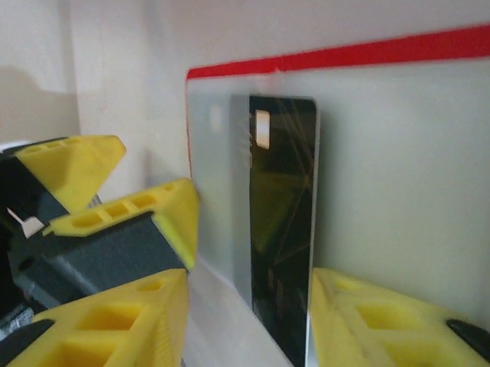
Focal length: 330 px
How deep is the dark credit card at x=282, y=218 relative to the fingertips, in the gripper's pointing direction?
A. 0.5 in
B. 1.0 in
B.

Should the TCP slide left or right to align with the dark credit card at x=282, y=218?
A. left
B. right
B.

